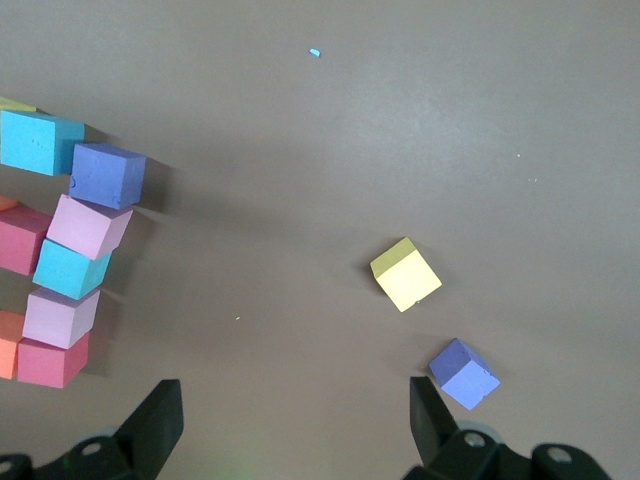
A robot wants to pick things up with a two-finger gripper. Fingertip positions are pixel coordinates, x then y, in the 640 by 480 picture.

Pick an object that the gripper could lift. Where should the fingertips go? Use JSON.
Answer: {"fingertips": [[377, 290], [430, 254]]}

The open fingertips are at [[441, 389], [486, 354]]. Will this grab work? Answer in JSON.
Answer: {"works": true}

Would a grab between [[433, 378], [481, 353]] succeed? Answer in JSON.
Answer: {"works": true}

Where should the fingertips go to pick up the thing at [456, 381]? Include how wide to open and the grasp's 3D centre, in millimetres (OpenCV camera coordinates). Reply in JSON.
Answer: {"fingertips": [[440, 391], [486, 351]], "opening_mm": 88, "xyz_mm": [202, 187, 552]}

